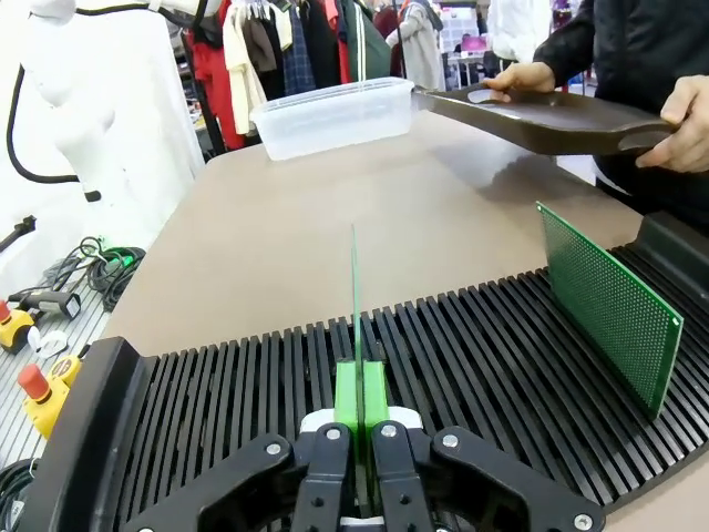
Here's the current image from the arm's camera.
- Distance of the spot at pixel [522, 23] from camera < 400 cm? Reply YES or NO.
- YES
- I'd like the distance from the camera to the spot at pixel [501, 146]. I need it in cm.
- Somewhere near 63.0 cm.
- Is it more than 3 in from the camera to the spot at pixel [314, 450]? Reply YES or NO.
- YES
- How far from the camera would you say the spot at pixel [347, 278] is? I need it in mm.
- Estimated at 352 mm.
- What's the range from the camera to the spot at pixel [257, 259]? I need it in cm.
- I'd estimate 41.5 cm.
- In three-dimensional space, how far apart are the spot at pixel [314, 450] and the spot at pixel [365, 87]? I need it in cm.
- That's roughly 89.7 cm.
